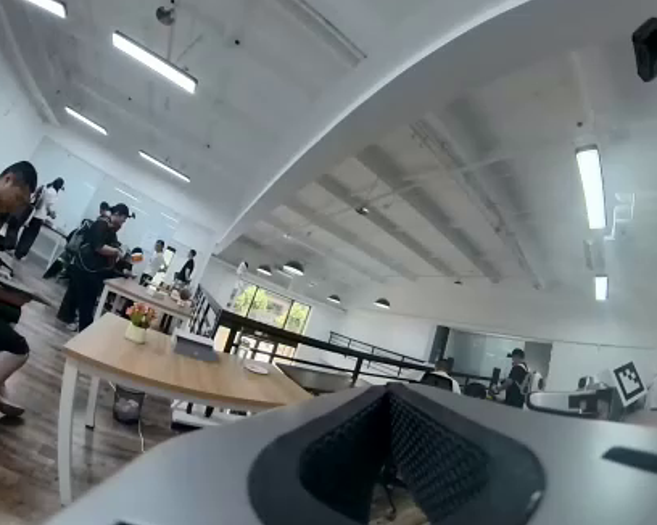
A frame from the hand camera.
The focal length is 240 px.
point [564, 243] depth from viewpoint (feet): 9.2
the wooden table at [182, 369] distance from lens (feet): 3.4
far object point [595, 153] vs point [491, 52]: point [595, 153]
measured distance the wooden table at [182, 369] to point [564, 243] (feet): 16.0
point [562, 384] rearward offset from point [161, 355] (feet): 7.1
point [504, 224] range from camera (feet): 9.7
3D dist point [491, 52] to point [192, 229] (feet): 22.5
